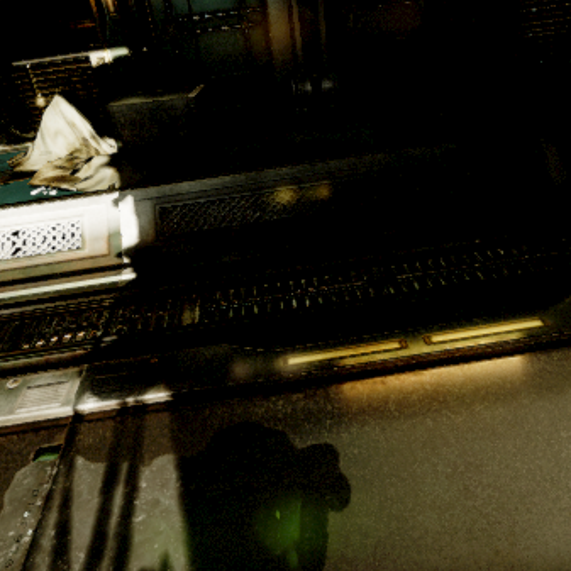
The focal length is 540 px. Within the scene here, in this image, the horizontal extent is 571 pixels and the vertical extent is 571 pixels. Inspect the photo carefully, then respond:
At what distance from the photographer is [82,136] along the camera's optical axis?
16.3ft

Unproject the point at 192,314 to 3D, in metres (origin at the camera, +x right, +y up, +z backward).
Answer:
(-0.59, -0.18, -3.40)

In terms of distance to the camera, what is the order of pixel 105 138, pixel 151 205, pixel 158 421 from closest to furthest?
pixel 158 421 → pixel 151 205 → pixel 105 138

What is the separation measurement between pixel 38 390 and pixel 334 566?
1827 mm

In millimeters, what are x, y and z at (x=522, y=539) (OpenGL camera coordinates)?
(839, -898, -1949)

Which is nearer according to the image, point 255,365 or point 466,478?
point 466,478

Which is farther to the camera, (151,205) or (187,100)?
(187,100)

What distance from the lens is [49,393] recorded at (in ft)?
9.44

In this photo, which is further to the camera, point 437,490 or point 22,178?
point 22,178

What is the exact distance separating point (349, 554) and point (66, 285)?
2867 millimetres

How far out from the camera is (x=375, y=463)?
2302mm

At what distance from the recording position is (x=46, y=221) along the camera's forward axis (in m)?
4.18

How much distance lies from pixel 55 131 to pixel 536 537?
4.85 m

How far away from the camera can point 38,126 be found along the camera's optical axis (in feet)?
18.4

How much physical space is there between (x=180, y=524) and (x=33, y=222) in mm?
2901

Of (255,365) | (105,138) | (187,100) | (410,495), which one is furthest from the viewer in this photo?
(105,138)

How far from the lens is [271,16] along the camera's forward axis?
529cm

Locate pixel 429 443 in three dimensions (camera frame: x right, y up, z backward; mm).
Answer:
(619, -676, -2358)

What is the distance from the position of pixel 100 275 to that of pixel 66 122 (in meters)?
1.79

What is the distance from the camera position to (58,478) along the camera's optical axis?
8.01ft

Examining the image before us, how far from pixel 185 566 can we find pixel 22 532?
0.73 m

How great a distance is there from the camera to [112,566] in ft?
6.74

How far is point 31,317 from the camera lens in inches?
141
